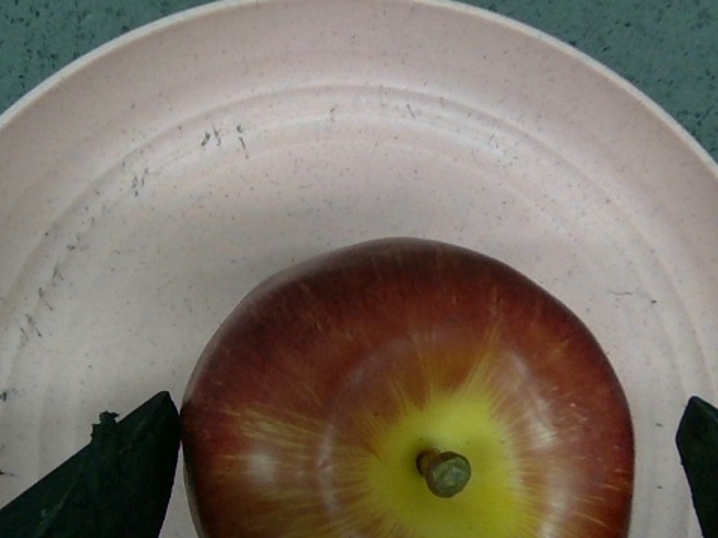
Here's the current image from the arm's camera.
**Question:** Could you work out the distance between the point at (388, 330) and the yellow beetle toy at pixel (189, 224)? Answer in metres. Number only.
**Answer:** no yellow beetle toy in view

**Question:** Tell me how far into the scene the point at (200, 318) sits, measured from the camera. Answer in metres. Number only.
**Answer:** 0.153

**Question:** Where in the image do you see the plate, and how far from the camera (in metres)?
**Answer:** (339, 120), 0.169 m

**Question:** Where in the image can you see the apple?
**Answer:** (406, 495)

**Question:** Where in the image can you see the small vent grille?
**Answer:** not in the image

